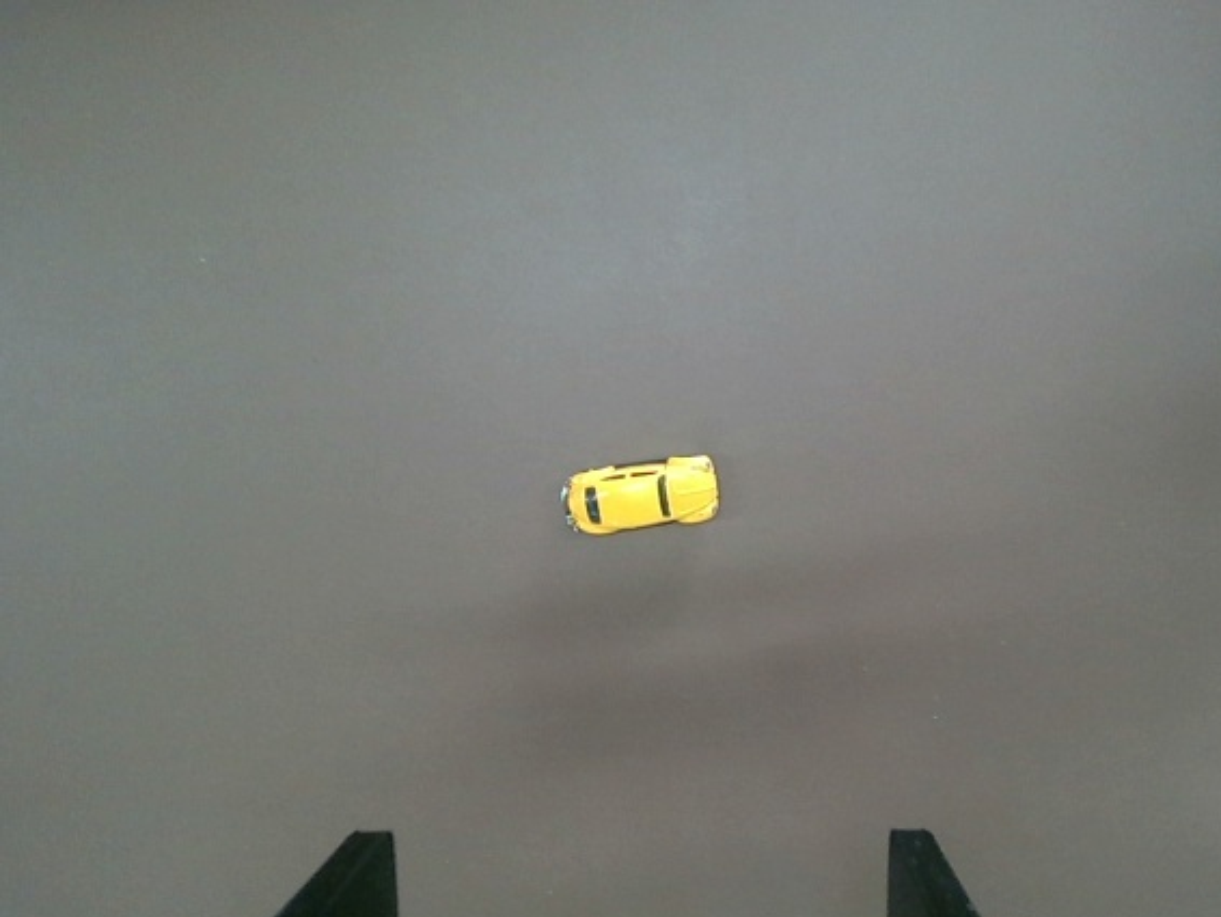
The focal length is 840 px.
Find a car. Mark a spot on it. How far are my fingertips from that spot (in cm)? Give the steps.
Where the fingertips would meet: at (644, 843), depth ≈ 16.4 cm
Car: at (643, 495), depth ≈ 57.8 cm
Forward = object depth - fingertip depth = 57.8 - 16.4 = 41.4 cm
Right of the fingertips ≈ -2.6 cm
Down from the fingertips ≈ -8.4 cm
Distance = sqrt(forward^2 + right^2 + down^2) = sqrt(41.4^2 + (-2.6)^2 + (-8.4)^2) = 42.3 cm
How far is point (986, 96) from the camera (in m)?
0.560
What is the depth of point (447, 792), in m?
0.650
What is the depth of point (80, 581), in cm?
61.4
